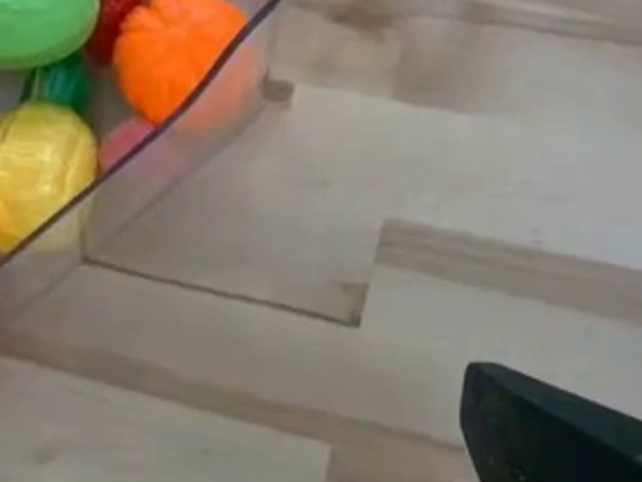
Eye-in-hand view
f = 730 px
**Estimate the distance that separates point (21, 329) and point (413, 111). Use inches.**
6.9 in.

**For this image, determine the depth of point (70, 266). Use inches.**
11.1 in.

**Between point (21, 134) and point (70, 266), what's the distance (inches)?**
2.4 in.

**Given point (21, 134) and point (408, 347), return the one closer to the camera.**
Point (21, 134).

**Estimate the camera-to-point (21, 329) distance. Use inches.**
10.9 in.

